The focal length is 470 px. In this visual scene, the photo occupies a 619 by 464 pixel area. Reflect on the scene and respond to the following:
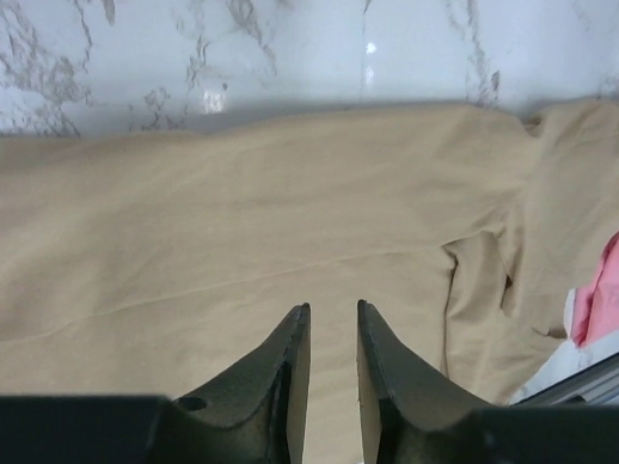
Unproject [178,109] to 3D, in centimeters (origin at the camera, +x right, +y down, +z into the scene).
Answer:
(-6.7, -6.3, 24.8)

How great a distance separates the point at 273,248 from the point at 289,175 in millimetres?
50

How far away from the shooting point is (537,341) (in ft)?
1.626

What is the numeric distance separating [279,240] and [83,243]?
110 millimetres

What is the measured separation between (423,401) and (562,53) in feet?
1.199

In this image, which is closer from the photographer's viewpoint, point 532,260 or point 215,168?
point 215,168

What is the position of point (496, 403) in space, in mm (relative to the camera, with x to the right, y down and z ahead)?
(206, 189, 495)

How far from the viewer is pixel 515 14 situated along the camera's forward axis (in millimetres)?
316

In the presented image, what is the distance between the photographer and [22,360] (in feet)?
0.864

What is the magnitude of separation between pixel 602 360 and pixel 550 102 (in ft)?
1.571

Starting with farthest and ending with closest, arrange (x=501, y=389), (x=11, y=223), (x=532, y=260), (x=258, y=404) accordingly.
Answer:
1. (x=501, y=389)
2. (x=532, y=260)
3. (x=11, y=223)
4. (x=258, y=404)

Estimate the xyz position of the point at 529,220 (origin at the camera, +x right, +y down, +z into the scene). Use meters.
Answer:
(0.192, -0.010, 0.397)

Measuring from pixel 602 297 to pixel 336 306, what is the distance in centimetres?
33.8

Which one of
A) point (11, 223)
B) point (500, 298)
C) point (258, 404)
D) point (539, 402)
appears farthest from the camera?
point (539, 402)

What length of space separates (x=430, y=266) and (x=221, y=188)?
7.50 inches

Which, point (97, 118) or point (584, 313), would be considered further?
point (584, 313)

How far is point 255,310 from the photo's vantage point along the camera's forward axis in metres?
0.317

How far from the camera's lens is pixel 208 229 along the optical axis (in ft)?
0.900

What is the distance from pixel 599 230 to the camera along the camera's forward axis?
0.436 metres

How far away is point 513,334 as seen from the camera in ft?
1.577

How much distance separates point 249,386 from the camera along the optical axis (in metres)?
0.082

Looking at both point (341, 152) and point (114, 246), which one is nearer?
point (114, 246)

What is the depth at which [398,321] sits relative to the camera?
38.4cm
